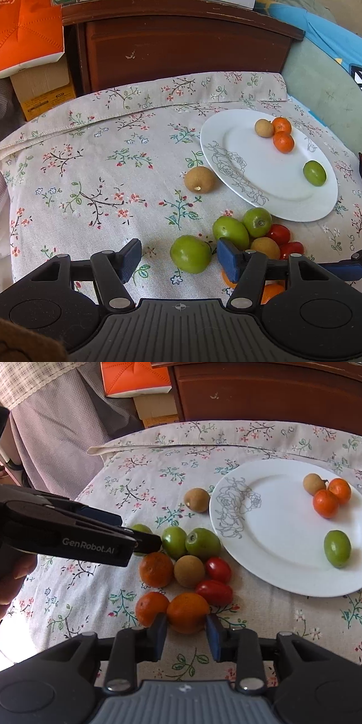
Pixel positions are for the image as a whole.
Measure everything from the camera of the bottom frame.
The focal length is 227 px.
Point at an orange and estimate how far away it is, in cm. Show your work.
Position in the image: (187, 611)
Endpoints: (177, 626), (198, 595)
Apparent size = √((198 - 177)² + (626 - 595)²) = 37 px
Real size ≈ 2.5 cm
Distance from the camera = focal length · real size / apparent size = 227 · 2.5 / 37 = 15.3 cm
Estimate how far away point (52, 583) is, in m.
0.239
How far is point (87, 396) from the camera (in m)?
0.383
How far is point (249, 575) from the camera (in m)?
0.199
